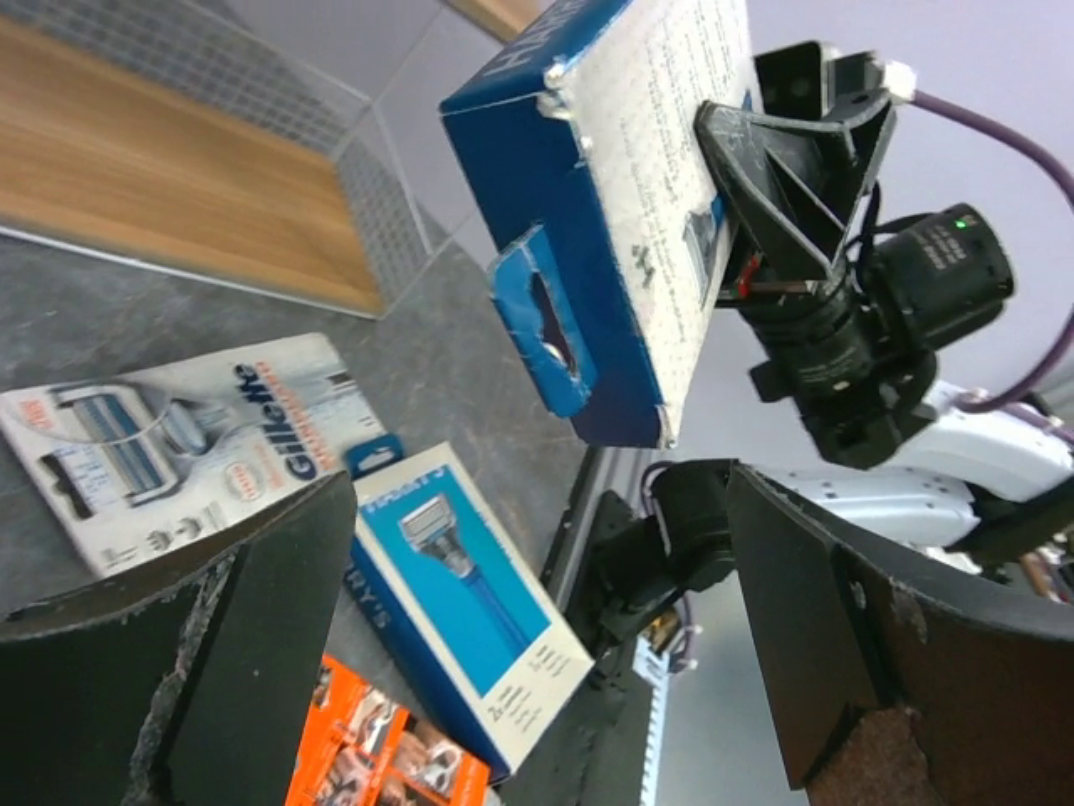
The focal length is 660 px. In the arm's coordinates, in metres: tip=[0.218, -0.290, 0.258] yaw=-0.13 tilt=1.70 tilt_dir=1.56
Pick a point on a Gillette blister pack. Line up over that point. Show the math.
Gillette blister pack: at (158, 457)
Going straight down, the gripper lands at: (178, 773)
Gap right in the picture ≈ -0.067 m
Gap up in the picture ≈ 0.133 m
Picture right, in the arm's axes = (cos(yaw), sin(yaw)) = (cos(-0.13), sin(-0.13)) = (0.992, -0.130)
Picture up, in the arm's axes = (-sin(yaw), cos(yaw)) = (0.130, 0.992)
Move = gap right · picture right + gap up · picture up = -0.067 · (0.992, -0.130) + 0.133 · (0.130, 0.992) = (-0.049, 0.141) m
Target = tip + move = (0.218, -0.290) + (-0.049, 0.141) = (0.169, -0.149) m
Length of the move = √((-0.049)² + 0.141²) = 0.149 m
Lined up before moving (within 0.02 m)? 0.149 ≥ 0.02, so no
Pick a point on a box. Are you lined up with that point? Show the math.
Box: at (472, 628)
Going straight down, the gripper lands at: (178, 773)
Gap right in the picture ≈ 0.132 m
Gap up in the picture ≈ 0.115 m
Picture right, in the arm's axes = (cos(yaw), sin(yaw)) = (cos(-0.13), sin(-0.13)) = (0.992, -0.130)
Picture up, in the arm's axes = (-sin(yaw), cos(yaw)) = (0.130, 0.992)
Move = gap right · picture right + gap up · picture up = 0.132 · (0.992, -0.130) + 0.115 · (0.130, 0.992) = (0.146, 0.097) m
Target = tip + move = (0.218, -0.290) + (0.146, 0.097) = (0.364, -0.193) m
Length of the move = √(0.146² + 0.097²) = 0.175 m
Lined up (within 0.02 m)? 0.175 ≥ 0.02, so no
